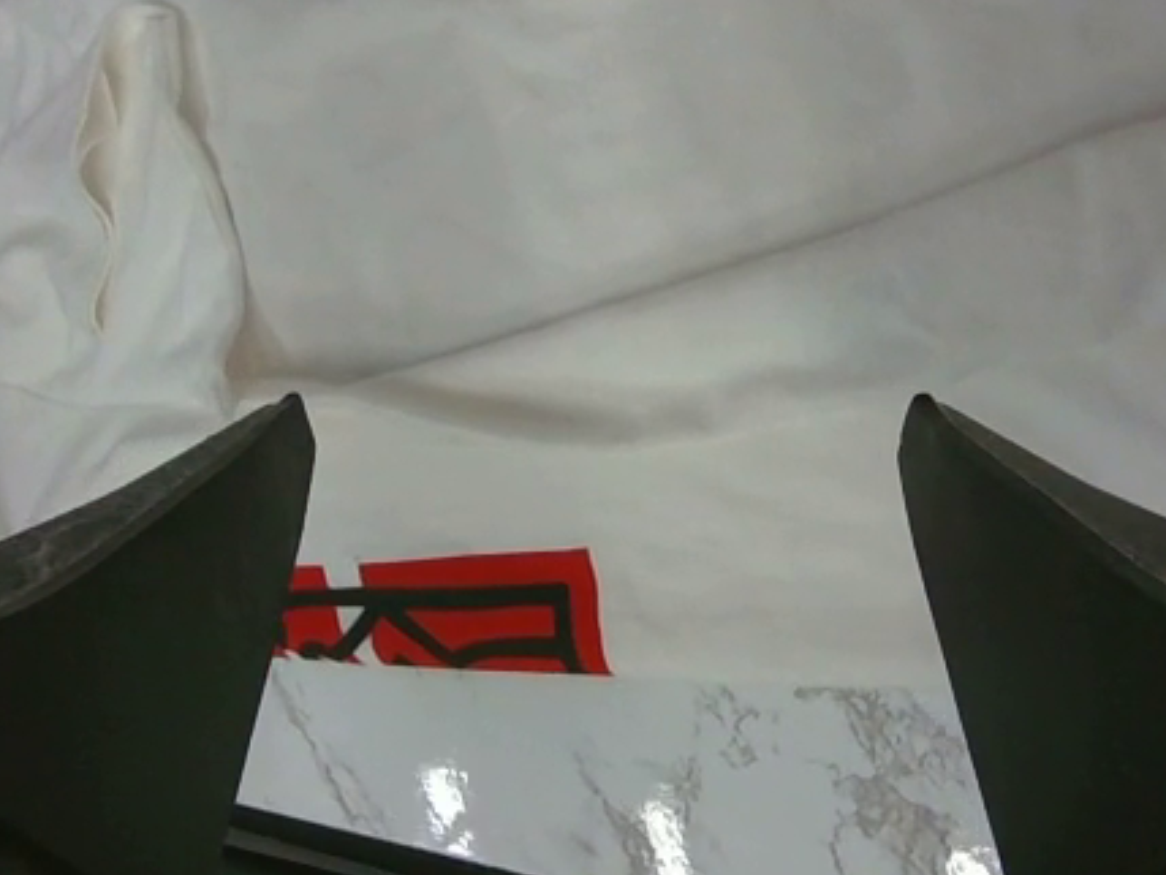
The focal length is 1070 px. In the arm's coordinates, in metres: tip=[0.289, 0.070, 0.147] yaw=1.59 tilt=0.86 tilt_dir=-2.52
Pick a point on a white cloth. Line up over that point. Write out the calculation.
White cloth: at (610, 61)
Where the gripper would land: (909, 279)
Error right in the picture ≈ -0.086 m
Error up in the picture ≈ 0.054 m
Picture right, in the arm's axes = (cos(yaw), sin(yaw)) = (cos(1.59), sin(1.59)) = (-0.019, 1.000)
Picture up, in the arm's axes = (-sin(yaw), cos(yaw)) = (-1.000, -0.019)
Move = error right * picture right + error up * picture up = -0.086 * (-0.019, 1.000) + 0.054 * (-1.000, -0.019) = (-0.052, -0.087) m
New position = tip + move = (0.289, 0.070) + (-0.052, -0.087) = (0.237, -0.017) m
Length of the move = sqrt((-0.052)^2 + (-0.087)^2) = 0.101 m
Already lined up (within 0.02 m)? 0.101 >= 0.02, so no
